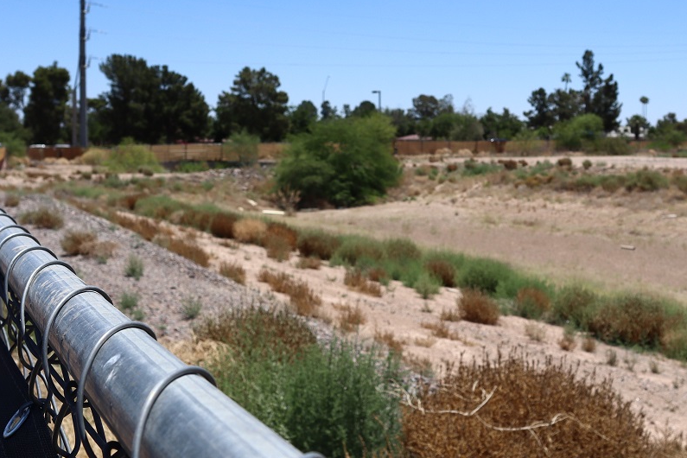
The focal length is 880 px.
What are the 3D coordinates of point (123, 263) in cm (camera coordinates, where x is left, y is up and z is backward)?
(396, -62, -1594)

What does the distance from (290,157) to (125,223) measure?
35.4 metres

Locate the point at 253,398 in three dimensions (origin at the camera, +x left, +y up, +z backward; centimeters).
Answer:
(68, -127, -673)

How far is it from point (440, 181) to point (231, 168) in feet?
59.9

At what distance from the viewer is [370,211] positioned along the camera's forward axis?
168 ft

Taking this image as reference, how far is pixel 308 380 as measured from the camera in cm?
679

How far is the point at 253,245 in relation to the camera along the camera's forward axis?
25594 millimetres

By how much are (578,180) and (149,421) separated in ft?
184

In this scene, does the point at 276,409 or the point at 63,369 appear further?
the point at 276,409

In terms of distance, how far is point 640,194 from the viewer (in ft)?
163

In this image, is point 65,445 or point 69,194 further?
point 69,194

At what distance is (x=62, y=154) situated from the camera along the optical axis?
239ft

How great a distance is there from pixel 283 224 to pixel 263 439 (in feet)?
102

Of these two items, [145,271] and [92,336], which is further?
[145,271]

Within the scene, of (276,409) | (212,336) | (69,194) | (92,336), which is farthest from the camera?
(69,194)

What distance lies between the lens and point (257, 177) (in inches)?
2678

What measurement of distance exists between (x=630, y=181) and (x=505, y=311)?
119 ft

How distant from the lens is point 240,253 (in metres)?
23.4

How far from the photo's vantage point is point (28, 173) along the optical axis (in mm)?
53162

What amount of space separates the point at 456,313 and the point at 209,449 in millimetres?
16306

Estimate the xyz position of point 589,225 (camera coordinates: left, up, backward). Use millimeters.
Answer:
(-12544, 209, -45047)

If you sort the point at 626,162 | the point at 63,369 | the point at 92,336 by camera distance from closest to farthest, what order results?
the point at 92,336
the point at 63,369
the point at 626,162

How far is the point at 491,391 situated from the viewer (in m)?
6.16
